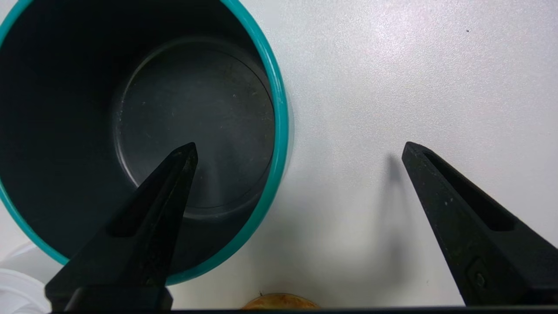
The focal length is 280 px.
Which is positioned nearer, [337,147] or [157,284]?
[157,284]

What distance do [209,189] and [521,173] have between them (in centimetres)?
16.1

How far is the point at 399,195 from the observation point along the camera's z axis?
147mm

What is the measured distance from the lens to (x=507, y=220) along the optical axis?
0.079 m

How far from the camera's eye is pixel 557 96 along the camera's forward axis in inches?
5.14

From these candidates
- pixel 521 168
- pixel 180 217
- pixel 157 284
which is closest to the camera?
pixel 157 284

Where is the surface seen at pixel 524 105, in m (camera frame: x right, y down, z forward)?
(0.118, -0.026, 0.133)

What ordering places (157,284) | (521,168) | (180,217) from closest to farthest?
(157,284), (180,217), (521,168)

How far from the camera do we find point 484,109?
136 millimetres

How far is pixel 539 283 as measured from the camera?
2.43 inches

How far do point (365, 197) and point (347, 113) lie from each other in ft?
0.150

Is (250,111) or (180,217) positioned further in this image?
(250,111)

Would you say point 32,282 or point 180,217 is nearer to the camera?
point 180,217

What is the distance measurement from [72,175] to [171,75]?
0.233 ft

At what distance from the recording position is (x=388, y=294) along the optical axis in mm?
152

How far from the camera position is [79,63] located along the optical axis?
5.05 inches

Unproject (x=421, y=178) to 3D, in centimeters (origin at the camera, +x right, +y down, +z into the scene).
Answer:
(5.6, 0.7, 10.9)

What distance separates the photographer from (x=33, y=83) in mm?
114

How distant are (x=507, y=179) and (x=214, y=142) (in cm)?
15.2

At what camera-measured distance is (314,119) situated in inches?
5.95

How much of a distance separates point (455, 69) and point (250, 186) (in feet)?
0.396

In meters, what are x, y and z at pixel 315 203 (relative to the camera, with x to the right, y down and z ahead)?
(0.021, 0.024, 0.155)

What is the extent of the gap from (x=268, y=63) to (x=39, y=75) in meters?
0.100
